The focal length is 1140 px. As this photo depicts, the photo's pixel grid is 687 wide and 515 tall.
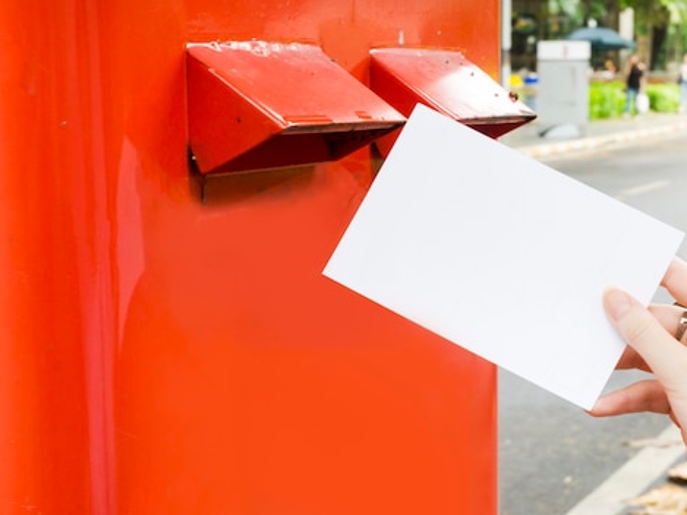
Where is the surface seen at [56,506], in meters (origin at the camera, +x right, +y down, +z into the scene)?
(-0.28, 0.24, 1.09)

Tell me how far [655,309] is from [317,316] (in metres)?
0.37

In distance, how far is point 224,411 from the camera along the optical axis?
3.93 ft

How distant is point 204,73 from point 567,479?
3.27 metres

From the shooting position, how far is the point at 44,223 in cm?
103

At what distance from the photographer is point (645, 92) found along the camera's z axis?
2885cm

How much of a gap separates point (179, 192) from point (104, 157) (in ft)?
0.31

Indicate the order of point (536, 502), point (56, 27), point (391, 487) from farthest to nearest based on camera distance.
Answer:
point (536, 502) > point (391, 487) > point (56, 27)

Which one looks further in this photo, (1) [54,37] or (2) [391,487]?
(2) [391,487]

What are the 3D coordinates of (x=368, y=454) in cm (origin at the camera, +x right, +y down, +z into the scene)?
(3, 25, 144)

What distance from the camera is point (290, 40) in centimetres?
123

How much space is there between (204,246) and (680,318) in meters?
0.51

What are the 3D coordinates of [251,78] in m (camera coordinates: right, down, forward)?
(-0.09, -0.17, 1.09)

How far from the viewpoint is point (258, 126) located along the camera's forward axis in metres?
1.05

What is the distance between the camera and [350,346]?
1.38 meters

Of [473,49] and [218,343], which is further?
[473,49]

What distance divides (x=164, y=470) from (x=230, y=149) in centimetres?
33

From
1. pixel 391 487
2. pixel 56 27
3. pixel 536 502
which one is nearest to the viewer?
pixel 56 27

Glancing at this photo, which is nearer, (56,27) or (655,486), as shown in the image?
(56,27)

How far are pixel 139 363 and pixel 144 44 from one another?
303mm

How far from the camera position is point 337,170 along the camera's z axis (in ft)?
4.45

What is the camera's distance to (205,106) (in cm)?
109

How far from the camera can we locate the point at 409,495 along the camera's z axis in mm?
1535
